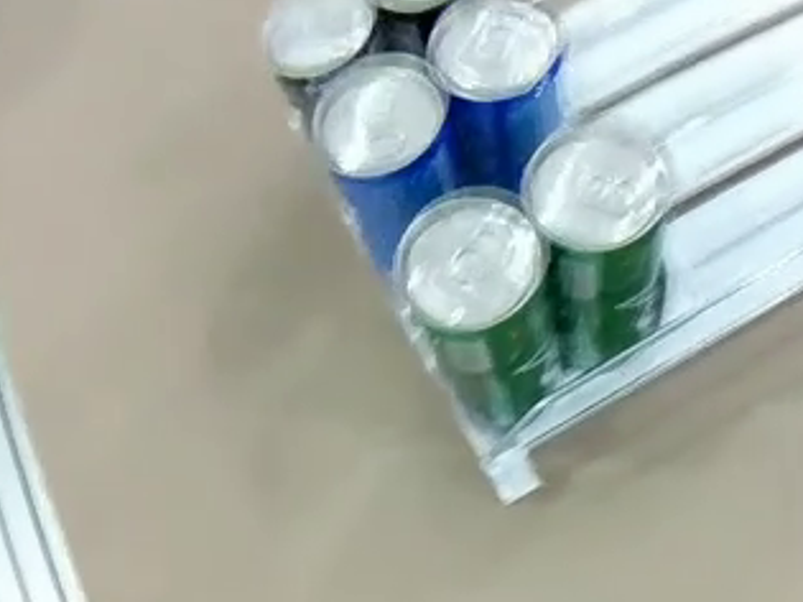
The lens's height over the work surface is 42.7cm.
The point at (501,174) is 8.9cm above the work surface.
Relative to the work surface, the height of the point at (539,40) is 14.0cm.
